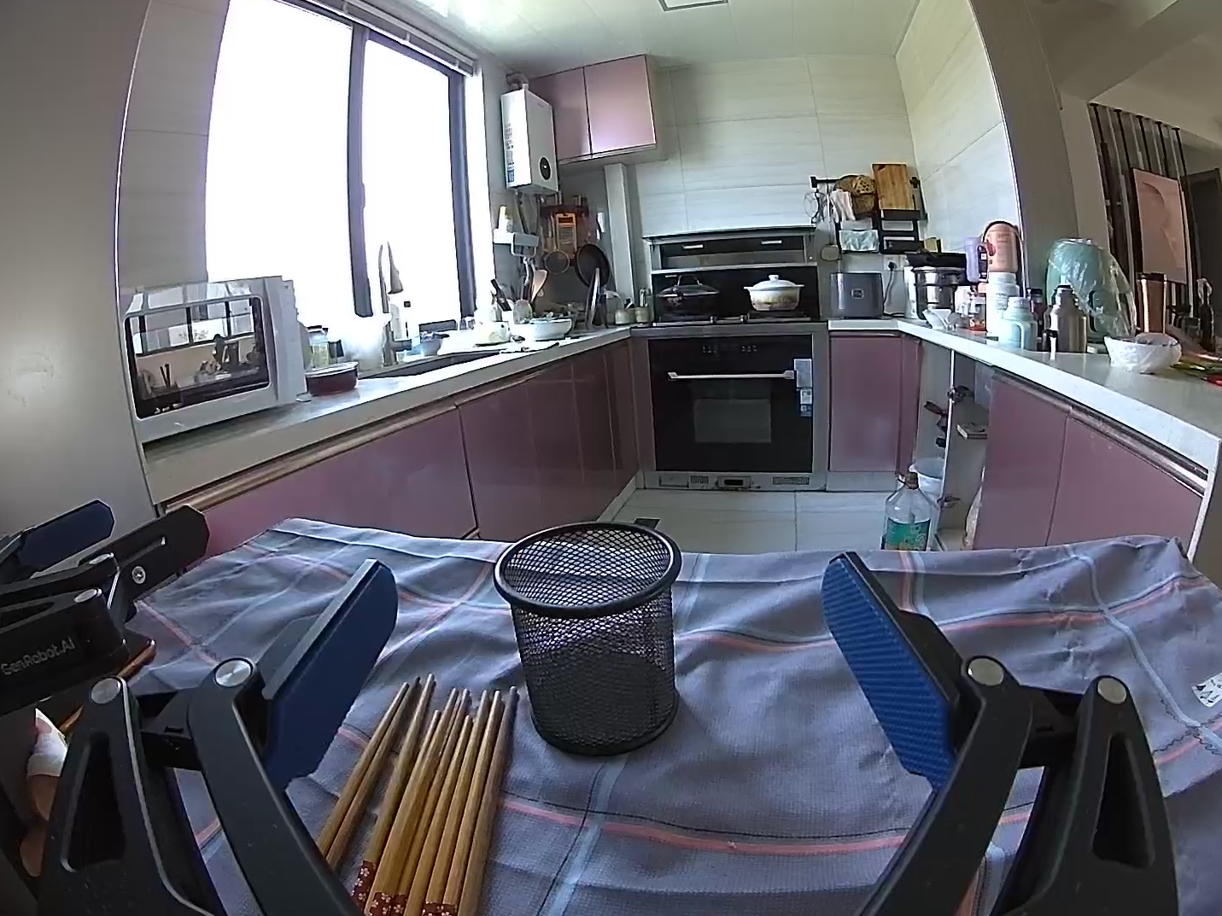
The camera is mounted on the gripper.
- the oven at (733, 395) width: 0.85 metres.
- the oven at (733, 395) or the cloth at (763, 815) in front: The cloth.
- Distance (the cloth at (763, 815), the oven at (733, 395)): 2.29 metres.
